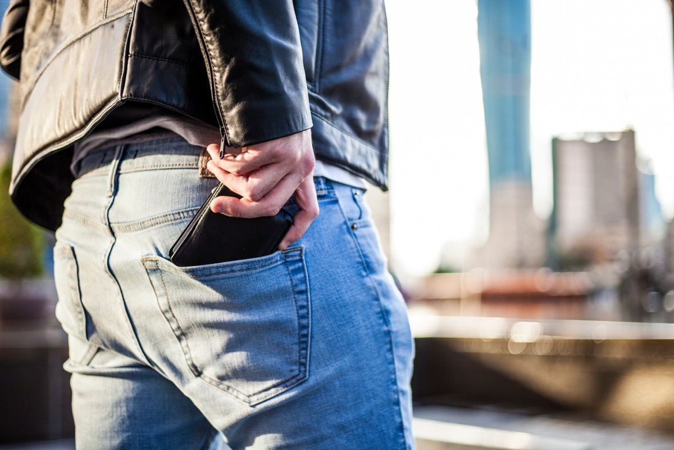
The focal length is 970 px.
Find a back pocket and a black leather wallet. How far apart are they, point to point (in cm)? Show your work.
Back pocket: pixel (240, 320), depth ≈ 82.6 cm
Black leather wallet: pixel (228, 235), depth ≈ 81.7 cm
Gap in the image plane ≈ 7.3 cm
Depth gap = 82.6 - 81.7 = 0.9 cm
Straight-line distance = √(gap in the image plane² + depth gap²) = √(7.3² + 0.9²) = 7.4 cm
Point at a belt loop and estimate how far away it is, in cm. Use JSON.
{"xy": [114, 171], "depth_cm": 88.0}
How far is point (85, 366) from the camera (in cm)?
94.5
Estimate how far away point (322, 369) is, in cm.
83.3
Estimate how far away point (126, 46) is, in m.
0.829
